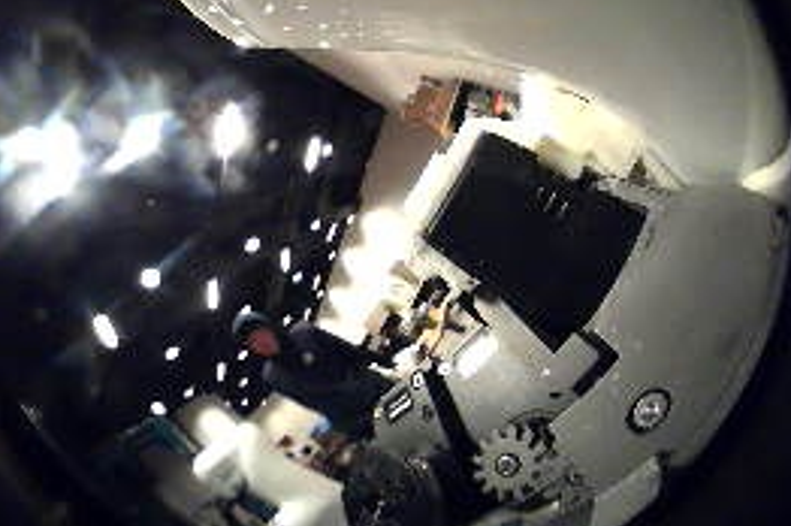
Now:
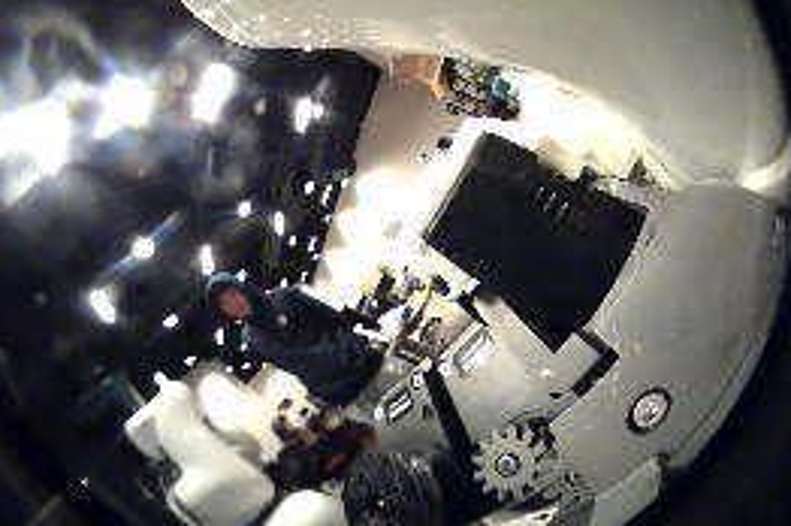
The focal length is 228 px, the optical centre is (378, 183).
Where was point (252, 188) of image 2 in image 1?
[260, 223]
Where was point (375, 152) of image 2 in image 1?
[381, 191]
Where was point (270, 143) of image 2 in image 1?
[279, 178]
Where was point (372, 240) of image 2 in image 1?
[378, 278]
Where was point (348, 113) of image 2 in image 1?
[355, 152]
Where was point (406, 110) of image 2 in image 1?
[413, 152]
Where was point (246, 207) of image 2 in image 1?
[253, 241]
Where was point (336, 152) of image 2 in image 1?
[343, 190]
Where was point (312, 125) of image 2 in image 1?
[320, 162]
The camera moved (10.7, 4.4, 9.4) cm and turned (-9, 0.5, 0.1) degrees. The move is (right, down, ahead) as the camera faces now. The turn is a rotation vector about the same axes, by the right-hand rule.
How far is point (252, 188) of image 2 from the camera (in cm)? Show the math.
In image 1: (260, 223)
Lens distortion: too large to triangulate
Depth by eye ≈ 389.5 cm
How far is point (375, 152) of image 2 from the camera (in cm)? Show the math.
In image 1: (381, 191)
Lens distortion: small
Without the rotation = (381, 191) rotated by (9, -0.5, -0.1) degrees = (379, 155)
Parallax in x = 379 - 375 = 4 px, too small to triangulate
Depth by eye ≈ 630.7 cm
